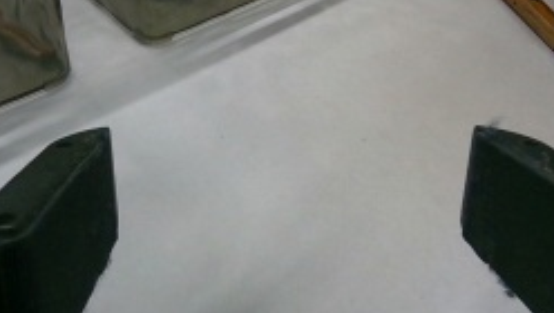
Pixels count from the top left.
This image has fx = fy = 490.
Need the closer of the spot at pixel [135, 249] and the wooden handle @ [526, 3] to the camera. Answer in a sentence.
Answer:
The spot at pixel [135, 249] is nearer the lens.
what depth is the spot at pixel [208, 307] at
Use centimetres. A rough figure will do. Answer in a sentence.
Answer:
The camera is 14 centimetres from the spot at pixel [208, 307].
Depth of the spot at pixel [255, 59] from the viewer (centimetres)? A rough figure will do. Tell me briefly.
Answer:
Estimated at 22 centimetres.
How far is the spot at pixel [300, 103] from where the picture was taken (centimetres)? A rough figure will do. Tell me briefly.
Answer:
Somewhere near 21 centimetres.
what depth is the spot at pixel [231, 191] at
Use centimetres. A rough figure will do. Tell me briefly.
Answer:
17 centimetres.
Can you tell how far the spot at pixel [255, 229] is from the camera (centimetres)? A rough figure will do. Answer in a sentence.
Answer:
It's 16 centimetres away.
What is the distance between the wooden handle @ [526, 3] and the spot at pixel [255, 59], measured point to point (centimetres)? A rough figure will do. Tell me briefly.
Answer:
Just about 17 centimetres.
